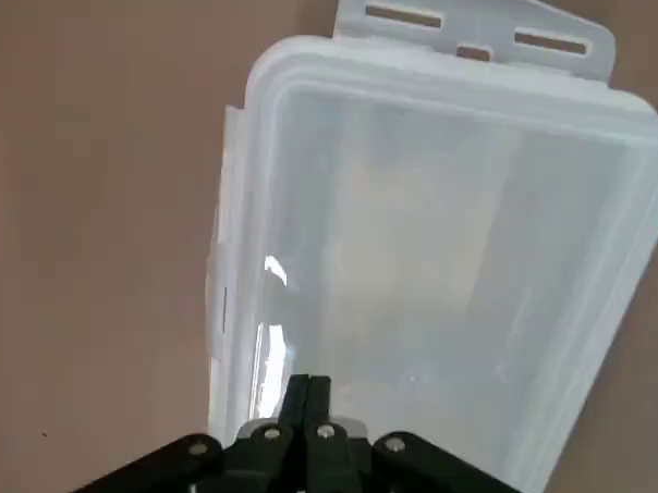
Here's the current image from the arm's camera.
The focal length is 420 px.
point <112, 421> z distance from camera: 34.7 cm
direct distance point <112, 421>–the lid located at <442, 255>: 29.8 cm
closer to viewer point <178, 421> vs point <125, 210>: point <125, 210>
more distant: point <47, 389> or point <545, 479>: point <47, 389>
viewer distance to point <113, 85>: 25.4 cm
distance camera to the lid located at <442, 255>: 25.2 cm
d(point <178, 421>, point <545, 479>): 26.9 cm
